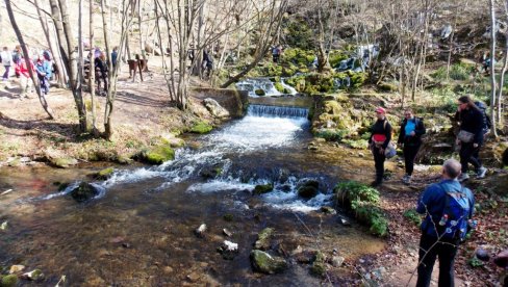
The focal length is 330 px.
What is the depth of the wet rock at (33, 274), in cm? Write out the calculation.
Endpoints: (24, 278), (42, 272)
Physical size ≈ 30.8 cm
Size in the image = √((42 − 24)² + (278 − 272)²) = 19 px
Distance from the camera = focal length × physical size / size in the image = 330 × 30.8 / 19 = 534.9 cm
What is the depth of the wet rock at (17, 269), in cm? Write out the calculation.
Endpoints: (9, 268), (24, 268)
Physical size ≈ 25.7 cm
Size in the image = 24 − 9 = 15 px
Distance from the camera = focal length × physical size / size in the image = 330 × 25.7 / 15 = 565.4 cm
